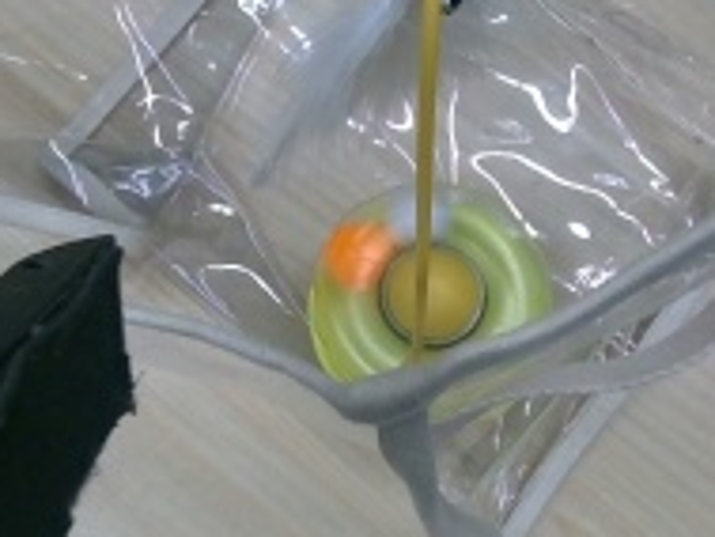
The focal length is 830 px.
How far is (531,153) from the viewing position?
35.1 cm

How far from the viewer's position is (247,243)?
0.340 metres

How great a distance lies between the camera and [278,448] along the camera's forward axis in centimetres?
33.0

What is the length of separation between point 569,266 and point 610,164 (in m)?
0.049

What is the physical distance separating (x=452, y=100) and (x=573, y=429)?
0.477ft

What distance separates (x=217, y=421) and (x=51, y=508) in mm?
256

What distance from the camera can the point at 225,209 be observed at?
341 mm

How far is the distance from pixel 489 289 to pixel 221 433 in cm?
12.2

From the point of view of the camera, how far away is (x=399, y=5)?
0.356 m

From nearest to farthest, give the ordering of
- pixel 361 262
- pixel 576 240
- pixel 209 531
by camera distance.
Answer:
pixel 361 262, pixel 209 531, pixel 576 240

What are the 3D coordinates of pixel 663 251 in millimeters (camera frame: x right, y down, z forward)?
(53, -3, 142)

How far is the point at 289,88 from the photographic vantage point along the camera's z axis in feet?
1.148

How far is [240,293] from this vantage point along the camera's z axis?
13.28 inches

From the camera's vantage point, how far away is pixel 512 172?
0.350 meters

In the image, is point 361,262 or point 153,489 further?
point 153,489

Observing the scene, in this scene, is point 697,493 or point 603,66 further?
point 603,66

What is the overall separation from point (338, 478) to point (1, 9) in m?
0.244

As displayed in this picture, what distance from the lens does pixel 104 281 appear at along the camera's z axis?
0.089m

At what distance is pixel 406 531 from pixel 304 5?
224 millimetres

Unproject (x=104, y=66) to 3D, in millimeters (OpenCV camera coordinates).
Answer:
(-108, -87, 347)

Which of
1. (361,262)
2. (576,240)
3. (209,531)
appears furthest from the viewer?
(576,240)

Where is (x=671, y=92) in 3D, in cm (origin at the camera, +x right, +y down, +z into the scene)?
(13.8, -7.8, 35.9)

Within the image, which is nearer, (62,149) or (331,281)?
(331,281)
